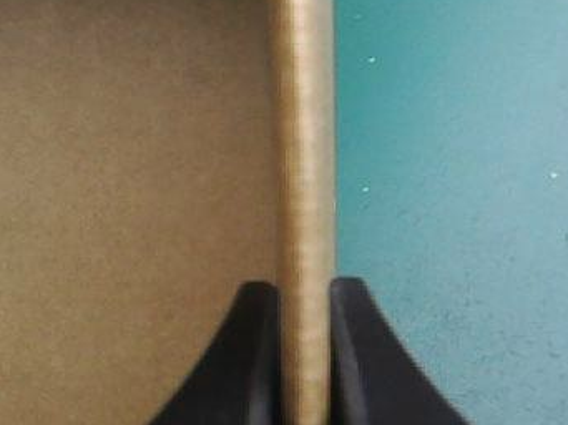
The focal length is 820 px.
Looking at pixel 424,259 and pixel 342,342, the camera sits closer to pixel 342,342.
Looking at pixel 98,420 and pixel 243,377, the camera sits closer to pixel 243,377.
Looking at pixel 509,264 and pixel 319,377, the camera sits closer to pixel 319,377.
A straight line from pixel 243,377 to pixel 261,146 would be 0.10 m long.
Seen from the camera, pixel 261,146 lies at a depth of 0.19 m.
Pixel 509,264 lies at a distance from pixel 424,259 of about 0.05 m.
